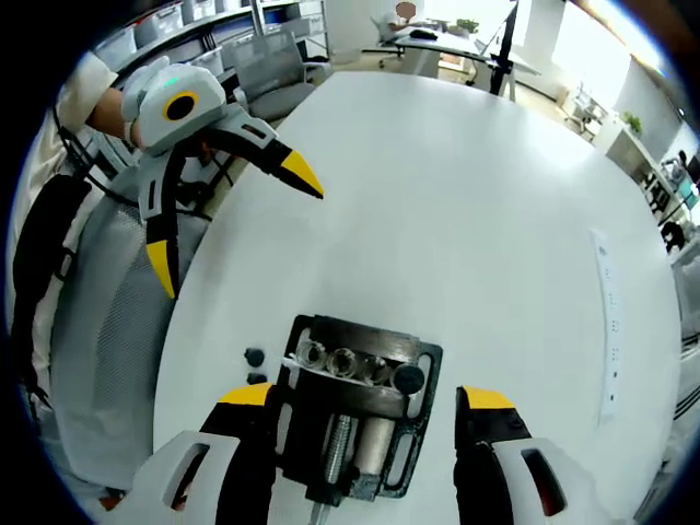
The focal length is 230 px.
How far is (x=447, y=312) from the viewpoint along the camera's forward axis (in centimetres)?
20.5

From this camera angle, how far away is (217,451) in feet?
0.21

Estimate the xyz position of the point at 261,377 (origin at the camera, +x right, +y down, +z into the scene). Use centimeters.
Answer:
(-9.0, 9.2, 18.4)

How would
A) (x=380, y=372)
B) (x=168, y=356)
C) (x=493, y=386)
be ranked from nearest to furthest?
1. (x=380, y=372)
2. (x=493, y=386)
3. (x=168, y=356)

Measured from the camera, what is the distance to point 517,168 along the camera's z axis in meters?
0.28

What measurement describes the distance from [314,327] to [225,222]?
0.20m

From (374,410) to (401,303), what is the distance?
0.10 m

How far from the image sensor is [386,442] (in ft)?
0.47

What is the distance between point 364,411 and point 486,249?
20.3cm

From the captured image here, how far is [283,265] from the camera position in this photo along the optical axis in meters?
0.23

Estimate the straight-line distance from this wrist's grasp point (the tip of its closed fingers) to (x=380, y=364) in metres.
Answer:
0.03

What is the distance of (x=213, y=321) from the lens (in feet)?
0.70

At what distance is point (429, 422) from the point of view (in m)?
0.17

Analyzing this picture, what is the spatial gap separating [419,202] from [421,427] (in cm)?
23.5

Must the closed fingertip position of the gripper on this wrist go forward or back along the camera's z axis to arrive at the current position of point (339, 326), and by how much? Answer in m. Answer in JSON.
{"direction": "forward", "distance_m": 0.040}

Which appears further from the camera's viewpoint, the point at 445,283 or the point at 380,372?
the point at 445,283

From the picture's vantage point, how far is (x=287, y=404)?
0.18 metres

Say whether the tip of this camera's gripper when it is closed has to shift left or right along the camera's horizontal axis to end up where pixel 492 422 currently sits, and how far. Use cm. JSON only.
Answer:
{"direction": "right", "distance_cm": 6.5}

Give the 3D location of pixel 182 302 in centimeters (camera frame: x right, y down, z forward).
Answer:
(-22.0, 3.1, 22.3)

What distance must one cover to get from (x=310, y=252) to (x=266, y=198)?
0.11 m

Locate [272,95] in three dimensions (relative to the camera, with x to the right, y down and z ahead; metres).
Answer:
(-0.589, -1.223, 1.119)

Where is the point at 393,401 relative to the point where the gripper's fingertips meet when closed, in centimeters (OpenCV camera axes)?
(1.8, 2.4, 1.6)

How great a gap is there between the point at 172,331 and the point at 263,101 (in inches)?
61.55

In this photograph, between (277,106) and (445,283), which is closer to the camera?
(445,283)

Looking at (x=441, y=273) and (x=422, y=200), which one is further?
(x=422, y=200)

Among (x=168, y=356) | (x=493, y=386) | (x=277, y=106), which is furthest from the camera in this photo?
(x=277, y=106)

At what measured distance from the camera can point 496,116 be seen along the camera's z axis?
0.35 metres
